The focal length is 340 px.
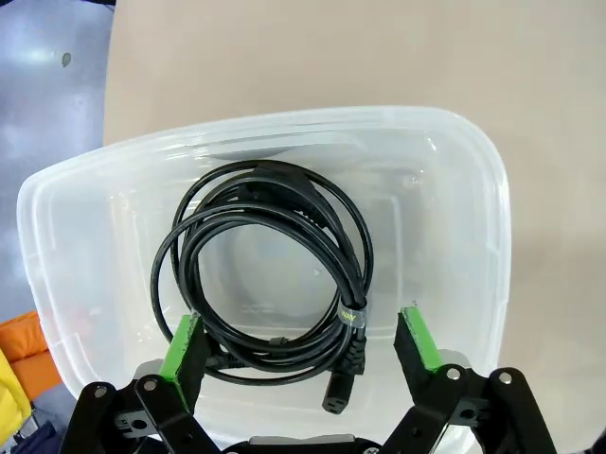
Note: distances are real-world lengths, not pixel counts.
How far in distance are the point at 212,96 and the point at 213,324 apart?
0.614 ft

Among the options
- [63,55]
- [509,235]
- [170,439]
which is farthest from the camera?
[63,55]

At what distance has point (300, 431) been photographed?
1.067 feet

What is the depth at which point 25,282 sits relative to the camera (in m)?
1.732

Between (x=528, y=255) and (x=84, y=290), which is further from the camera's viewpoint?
(x=84, y=290)

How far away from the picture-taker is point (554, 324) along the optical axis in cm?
24.1

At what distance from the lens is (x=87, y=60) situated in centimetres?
128.4

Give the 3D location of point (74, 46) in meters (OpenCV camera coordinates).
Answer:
(-1.166, -0.951, 1.290)

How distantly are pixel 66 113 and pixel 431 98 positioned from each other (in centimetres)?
179.5

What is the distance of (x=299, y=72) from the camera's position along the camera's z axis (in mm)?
250

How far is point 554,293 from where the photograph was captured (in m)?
0.236

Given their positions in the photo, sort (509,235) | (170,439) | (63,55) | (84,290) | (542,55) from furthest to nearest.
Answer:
(63,55) → (84,290) → (542,55) → (509,235) → (170,439)

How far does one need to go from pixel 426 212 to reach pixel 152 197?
0.769 feet

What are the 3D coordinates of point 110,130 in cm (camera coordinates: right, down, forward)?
(-19.7, -10.5, 30.3)

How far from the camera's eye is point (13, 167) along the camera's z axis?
1567 millimetres

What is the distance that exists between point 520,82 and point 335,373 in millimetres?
263

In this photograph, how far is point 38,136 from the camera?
1.459 meters

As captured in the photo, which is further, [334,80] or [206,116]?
[206,116]

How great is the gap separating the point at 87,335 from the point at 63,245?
0.287 feet

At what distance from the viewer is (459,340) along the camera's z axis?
26.2cm

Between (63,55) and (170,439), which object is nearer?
(170,439)

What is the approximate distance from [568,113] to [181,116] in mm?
329

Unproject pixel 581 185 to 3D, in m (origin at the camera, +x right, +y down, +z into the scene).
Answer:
(0.227, -0.039, 0.213)
